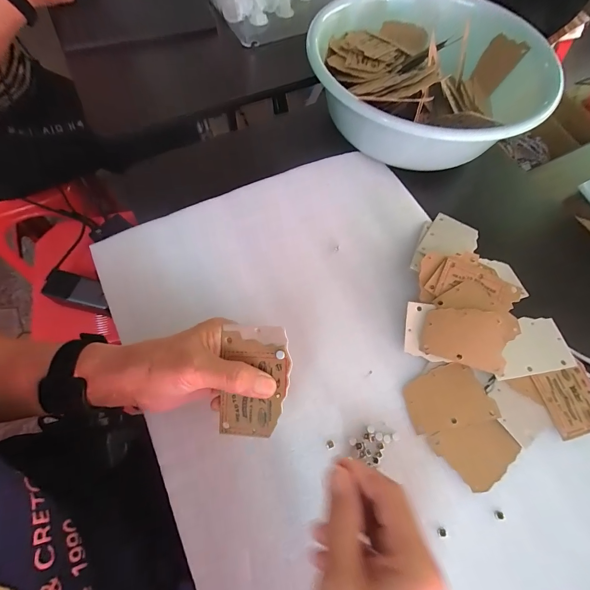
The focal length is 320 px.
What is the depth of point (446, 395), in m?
0.30
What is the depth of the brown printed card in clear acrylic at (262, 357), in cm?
25.0
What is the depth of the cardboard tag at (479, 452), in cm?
28.7
